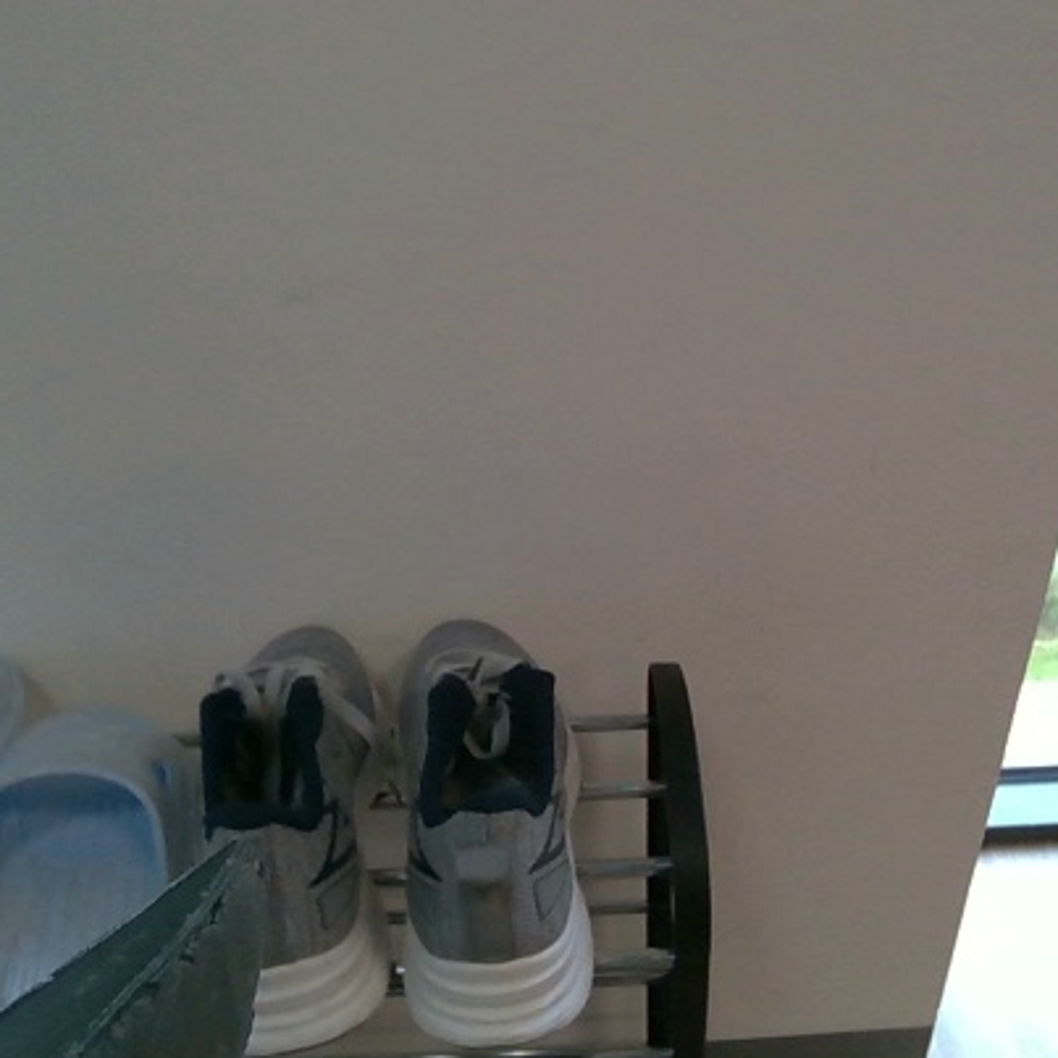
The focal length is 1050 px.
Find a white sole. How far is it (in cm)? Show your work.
Pixel: (321, 996)
Edges: (301, 959), (361, 1022)
Apparent size = sqrt((361 - 301)^2 + (1022 - 959)^2) = 87 px
Physical size ≈ 3.9 cm
Depth = focal length * physical size / apparent size = 1050 * 3.9 / 87 = 47.1 cm
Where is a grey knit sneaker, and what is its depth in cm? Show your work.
Pixel: (497, 912)
Edges: (410, 834), (565, 831)
Apparent size = sqrt((565 - 410)^2 + (834 - 831)^2) = 155 px
Physical size ≈ 6.6 cm
Depth = focal length * physical size / apparent size = 1050 * 6.6 / 155 = 44.7 cm
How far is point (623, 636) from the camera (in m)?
0.634
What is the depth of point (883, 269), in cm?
53.2
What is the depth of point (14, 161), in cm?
47.2
